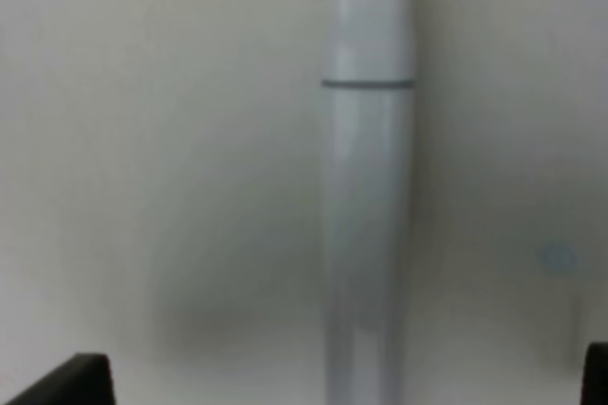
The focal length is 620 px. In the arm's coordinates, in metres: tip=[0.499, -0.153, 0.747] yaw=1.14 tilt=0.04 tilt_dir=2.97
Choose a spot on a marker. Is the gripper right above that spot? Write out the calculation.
Marker: pixel (367, 230)
Going straight down, the gripper lands at: (351, 367)
Error right in the picture ≈ 0.002 m
Error up in the picture ≈ 0.029 m
Picture right, in the arm's axes = (cos(yaw), sin(yaw)) = (cos(1.14), sin(1.14)) = (0.418, 0.909)
Picture up, in the arm's axes = (-sin(yaw), cos(yaw)) = (-0.909, 0.418)
Move = error right × picture right + error up × picture up = 0.002 × (0.418, 0.909) + 0.029 × (-0.909, 0.418) = (-0.026, 0.014) m
Goal = tip + move = (0.499, -0.153) + (-0.026, 0.014) = (0.473, -0.139) m
Distance to move = √((-0.026)² + 0.014²) = 0.030 m
Lined up (within 0.02 m)? 0.030 ≥ 0.02, so no
